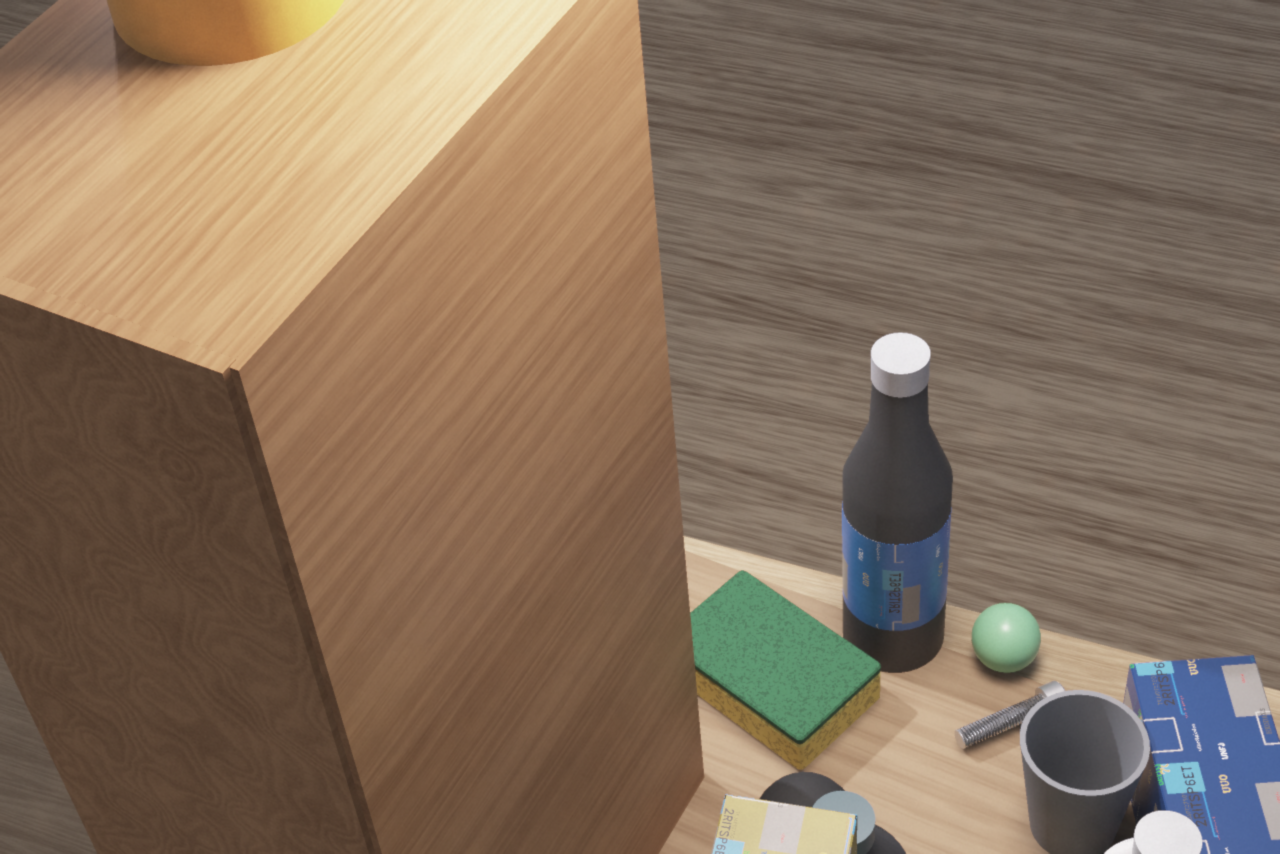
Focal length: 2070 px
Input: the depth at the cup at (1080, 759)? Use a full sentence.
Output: From the viewpoint of this photo, the cup at (1080, 759) is 112.2 cm away.
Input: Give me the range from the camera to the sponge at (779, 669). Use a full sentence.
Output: The z-distance from the camera to the sponge at (779, 669) is 117.5 cm.
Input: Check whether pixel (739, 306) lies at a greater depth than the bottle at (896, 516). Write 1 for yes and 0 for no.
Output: 1
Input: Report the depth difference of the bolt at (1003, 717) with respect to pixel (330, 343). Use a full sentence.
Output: Taking pixel (330, 343) as the reference, the bolt at (1003, 717) is farther away by 49.5 cm.
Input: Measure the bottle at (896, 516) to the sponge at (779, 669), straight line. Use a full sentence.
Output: The estimated distance from the sponge at (779, 669) to the bottle at (896, 516) is 12.7 cm.
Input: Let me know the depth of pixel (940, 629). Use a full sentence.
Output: The distance between the camera and pixel (940, 629) comes out to 120.0 cm.
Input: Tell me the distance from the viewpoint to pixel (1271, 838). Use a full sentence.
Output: The range from the camera to pixel (1271, 838) is 102.8 cm.
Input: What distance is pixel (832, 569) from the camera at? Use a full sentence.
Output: The range from the camera to pixel (832, 569) is 243.1 cm.
